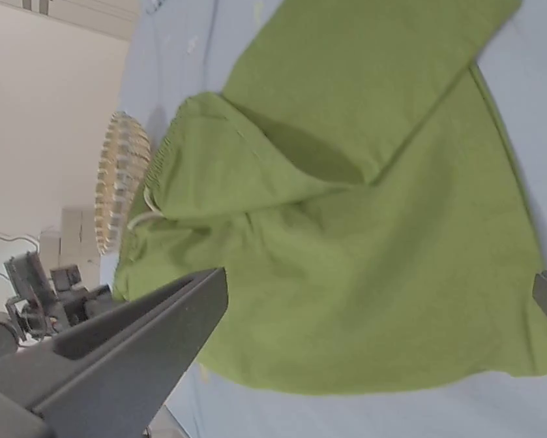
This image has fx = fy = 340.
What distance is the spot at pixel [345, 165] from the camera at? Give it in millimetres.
Approximately 206 mm.
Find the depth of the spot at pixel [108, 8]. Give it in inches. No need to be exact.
Approximately 70 in.
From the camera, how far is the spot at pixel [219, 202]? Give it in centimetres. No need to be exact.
Approximately 31 cm.
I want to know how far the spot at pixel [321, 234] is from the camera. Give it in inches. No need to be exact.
Approximately 9 in.
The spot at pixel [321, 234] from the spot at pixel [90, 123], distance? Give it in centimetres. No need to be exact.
Approximately 297 cm.
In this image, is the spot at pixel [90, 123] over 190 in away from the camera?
No.
